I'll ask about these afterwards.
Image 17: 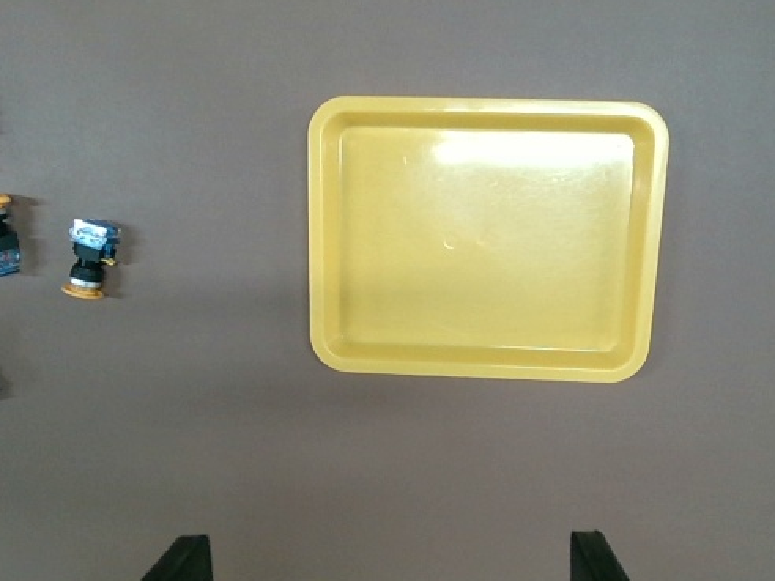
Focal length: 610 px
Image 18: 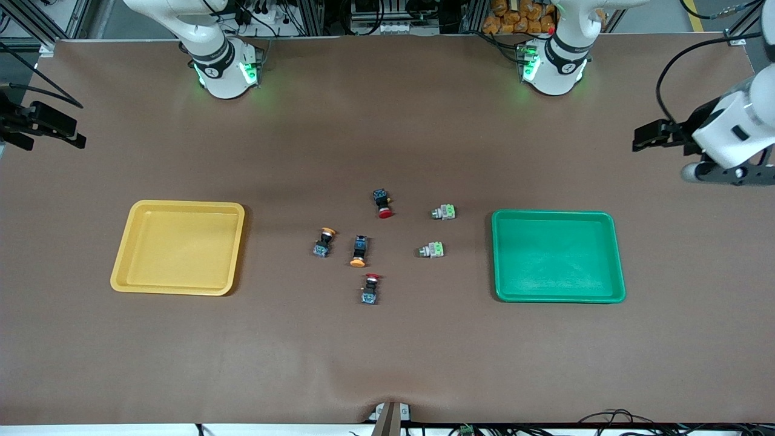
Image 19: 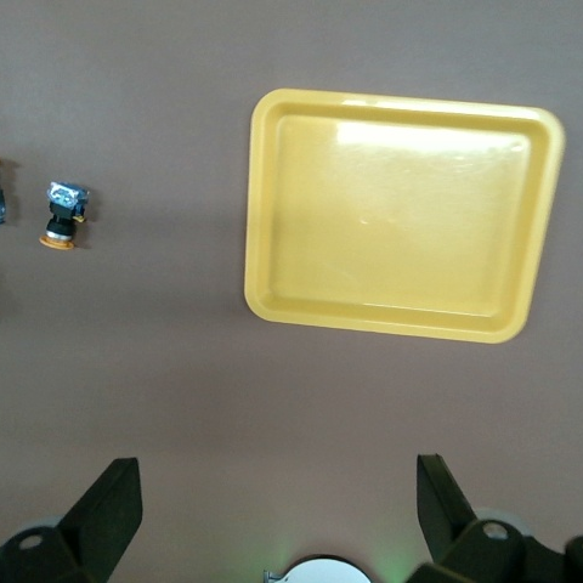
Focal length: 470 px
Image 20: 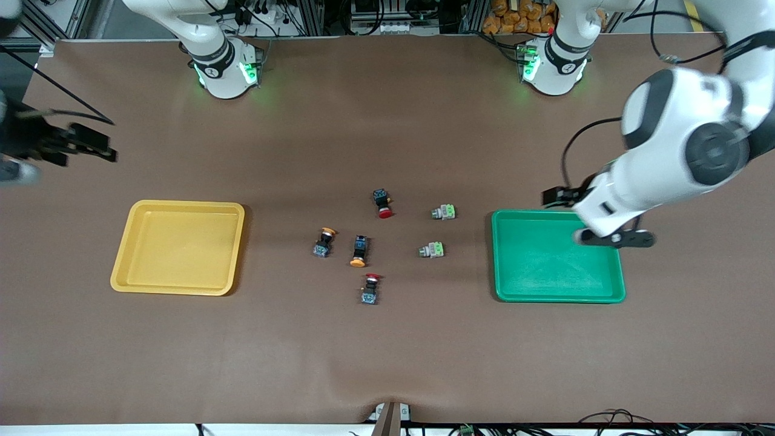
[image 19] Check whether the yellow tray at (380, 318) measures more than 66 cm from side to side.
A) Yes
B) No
B)
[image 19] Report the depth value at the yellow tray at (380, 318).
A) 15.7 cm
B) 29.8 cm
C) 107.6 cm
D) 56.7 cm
D)
